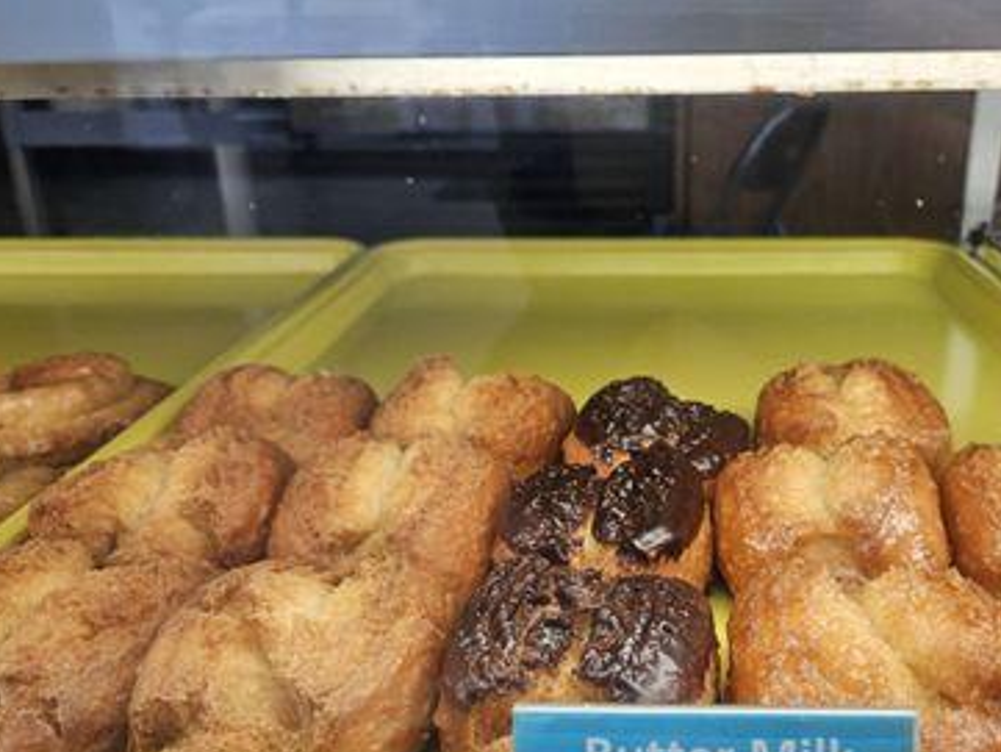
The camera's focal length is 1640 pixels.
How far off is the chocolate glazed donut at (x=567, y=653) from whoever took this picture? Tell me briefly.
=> Around 42.4 cm.
